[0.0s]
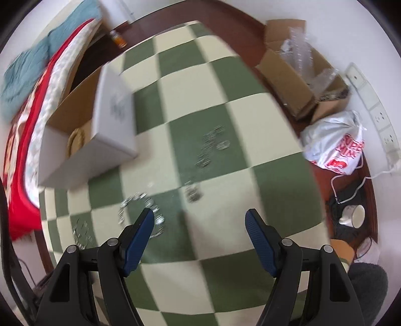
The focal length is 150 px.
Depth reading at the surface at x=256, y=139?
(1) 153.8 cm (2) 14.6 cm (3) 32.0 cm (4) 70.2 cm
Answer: 2
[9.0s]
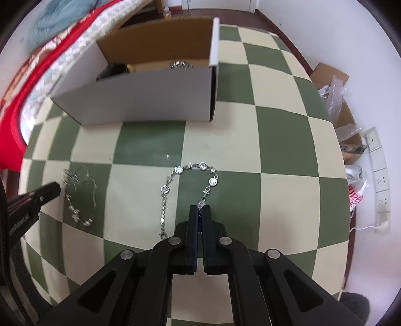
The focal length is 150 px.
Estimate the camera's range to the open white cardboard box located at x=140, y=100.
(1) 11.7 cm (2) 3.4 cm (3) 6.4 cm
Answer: 1
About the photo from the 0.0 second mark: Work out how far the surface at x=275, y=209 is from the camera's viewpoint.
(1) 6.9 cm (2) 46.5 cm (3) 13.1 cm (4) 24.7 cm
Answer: 3
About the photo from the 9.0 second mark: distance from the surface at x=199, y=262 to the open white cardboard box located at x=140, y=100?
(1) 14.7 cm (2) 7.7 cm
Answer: 1
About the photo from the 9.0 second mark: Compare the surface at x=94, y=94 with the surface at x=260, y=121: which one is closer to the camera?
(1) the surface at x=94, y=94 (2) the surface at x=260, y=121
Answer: 1
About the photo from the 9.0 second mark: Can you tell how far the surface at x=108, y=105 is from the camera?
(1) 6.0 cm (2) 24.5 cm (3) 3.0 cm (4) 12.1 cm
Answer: 4
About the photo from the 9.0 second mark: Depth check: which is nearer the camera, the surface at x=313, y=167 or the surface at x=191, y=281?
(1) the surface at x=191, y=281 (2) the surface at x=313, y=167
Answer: 1
